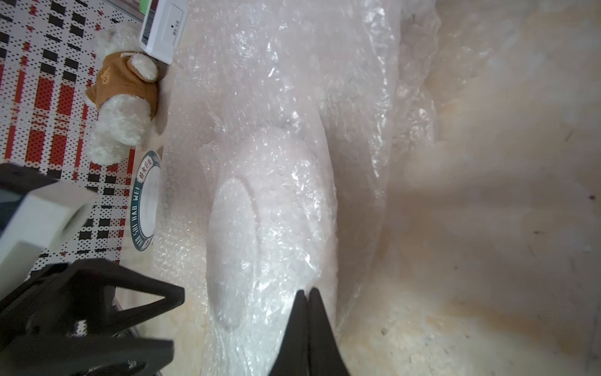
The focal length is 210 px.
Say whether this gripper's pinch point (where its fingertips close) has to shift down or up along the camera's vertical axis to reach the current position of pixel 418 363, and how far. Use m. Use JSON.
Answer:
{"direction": "down", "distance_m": 0.046}

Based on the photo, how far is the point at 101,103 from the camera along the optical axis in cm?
44.7

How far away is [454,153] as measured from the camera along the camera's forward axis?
12.1cm

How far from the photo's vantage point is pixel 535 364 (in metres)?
0.096

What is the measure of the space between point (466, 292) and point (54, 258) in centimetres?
82.7

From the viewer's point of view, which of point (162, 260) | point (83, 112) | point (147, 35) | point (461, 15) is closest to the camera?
point (461, 15)

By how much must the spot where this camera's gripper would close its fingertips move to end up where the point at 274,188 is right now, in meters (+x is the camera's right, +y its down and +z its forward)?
(-0.016, -0.049, 0.032)

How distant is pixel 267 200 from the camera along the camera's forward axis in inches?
5.04

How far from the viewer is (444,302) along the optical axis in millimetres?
118

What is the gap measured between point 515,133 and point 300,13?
135 mm

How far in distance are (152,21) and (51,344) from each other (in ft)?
1.716

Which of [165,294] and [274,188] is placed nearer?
[274,188]

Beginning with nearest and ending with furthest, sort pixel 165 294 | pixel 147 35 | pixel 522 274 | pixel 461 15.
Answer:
pixel 522 274, pixel 461 15, pixel 165 294, pixel 147 35

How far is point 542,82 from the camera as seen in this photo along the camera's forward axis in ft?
0.336

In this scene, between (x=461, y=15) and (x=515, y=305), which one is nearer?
(x=515, y=305)

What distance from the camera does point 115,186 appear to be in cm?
61.7

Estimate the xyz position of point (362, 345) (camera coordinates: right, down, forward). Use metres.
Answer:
(0.043, 0.101, 0.143)

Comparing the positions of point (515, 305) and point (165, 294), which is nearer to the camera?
point (515, 305)

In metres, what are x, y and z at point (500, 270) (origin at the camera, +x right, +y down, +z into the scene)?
(0.101, 0.039, 0.105)

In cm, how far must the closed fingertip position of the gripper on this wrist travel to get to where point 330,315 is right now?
2.4

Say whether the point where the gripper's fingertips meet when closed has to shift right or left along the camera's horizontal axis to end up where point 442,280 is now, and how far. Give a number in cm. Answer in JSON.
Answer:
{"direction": "right", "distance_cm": 8.0}

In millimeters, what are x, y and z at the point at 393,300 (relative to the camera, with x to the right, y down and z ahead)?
(60, 68, 134)

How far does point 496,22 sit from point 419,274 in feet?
0.456

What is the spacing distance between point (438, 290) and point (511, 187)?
0.063 meters

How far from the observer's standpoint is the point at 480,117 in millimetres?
115

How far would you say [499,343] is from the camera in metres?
0.103

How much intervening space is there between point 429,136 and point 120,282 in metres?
0.265
